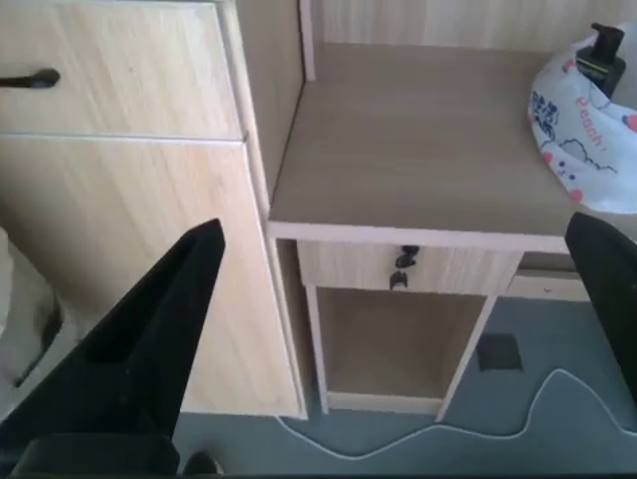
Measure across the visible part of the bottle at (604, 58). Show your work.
Actual span ~ 5.7 cm
Edges: (584, 48), (624, 68)
Apparent span = sqrt((624 - 584)**2 + (68 - 48)**2) = 45 px
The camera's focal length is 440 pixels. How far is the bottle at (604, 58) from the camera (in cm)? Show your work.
Distance = focal length * actual span / apparent span = 440 * 5.7 / 45 = 55.7 cm
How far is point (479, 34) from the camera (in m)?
0.73
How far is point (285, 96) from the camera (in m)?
0.56
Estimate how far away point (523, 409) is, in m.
1.02
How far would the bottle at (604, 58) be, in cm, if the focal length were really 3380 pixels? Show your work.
Distance = focal length * actual span / apparent span = 3380 * 5.7 / 45 = 428.1 cm
